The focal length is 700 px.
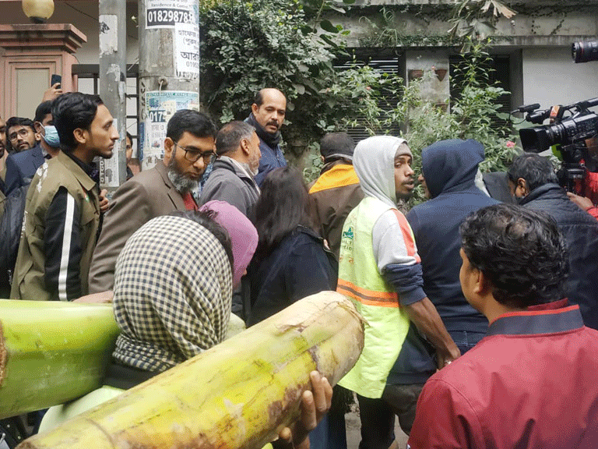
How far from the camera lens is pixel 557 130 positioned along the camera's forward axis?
12.6 feet

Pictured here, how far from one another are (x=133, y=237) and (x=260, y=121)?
3.71 meters

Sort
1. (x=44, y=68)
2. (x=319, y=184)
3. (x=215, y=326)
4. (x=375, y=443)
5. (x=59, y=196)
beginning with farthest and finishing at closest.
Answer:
(x=44, y=68) > (x=319, y=184) > (x=375, y=443) > (x=59, y=196) > (x=215, y=326)

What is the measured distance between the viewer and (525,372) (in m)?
1.85

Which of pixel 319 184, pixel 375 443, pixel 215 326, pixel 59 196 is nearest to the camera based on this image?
pixel 215 326

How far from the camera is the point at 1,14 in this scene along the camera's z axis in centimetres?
1083

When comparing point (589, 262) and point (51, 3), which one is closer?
point (589, 262)

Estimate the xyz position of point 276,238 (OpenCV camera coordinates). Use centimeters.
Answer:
(-13, 8, 392)

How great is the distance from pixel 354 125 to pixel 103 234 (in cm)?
602

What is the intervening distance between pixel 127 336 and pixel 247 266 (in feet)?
5.77

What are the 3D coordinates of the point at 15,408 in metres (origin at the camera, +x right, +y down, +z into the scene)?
(-0.67, 0.43, 1.62)

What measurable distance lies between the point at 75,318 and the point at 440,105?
969 centimetres

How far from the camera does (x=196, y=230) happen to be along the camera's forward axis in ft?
6.65

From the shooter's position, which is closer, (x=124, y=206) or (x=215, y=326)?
(x=215, y=326)

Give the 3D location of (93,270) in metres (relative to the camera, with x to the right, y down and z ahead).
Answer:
(-0.98, 0.22, 3.29)

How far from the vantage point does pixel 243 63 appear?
8.59 meters

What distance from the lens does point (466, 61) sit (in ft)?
32.2

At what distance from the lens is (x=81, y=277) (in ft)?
11.4

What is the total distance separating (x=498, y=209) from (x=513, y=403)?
22.7 inches

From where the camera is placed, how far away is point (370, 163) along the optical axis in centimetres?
390

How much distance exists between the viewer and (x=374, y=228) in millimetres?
3653

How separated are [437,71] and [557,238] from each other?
9.82 meters

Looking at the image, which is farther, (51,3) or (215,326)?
(51,3)
